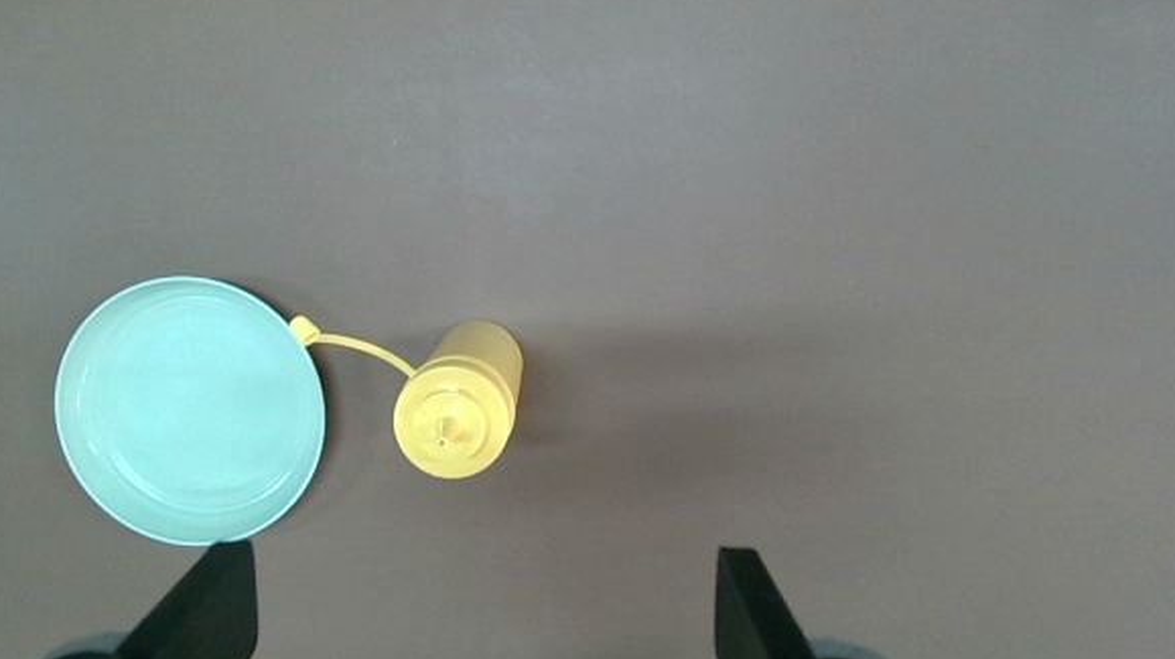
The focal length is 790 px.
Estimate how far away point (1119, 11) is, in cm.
53.7
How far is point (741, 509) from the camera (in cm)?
57.9
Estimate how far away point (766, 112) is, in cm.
55.2
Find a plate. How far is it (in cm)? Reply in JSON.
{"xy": [189, 394], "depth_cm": 58.0}
